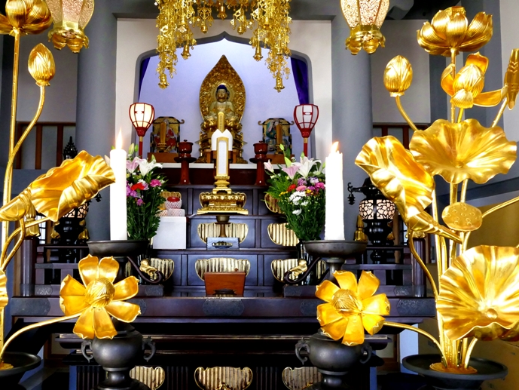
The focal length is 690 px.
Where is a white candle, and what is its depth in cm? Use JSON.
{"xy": [118, 191], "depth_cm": 183.7}
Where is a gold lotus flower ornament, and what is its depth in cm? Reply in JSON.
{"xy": [56, 190], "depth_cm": 155.6}
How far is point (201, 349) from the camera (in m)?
2.42
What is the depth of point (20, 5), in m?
1.59
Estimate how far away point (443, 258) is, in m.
1.60
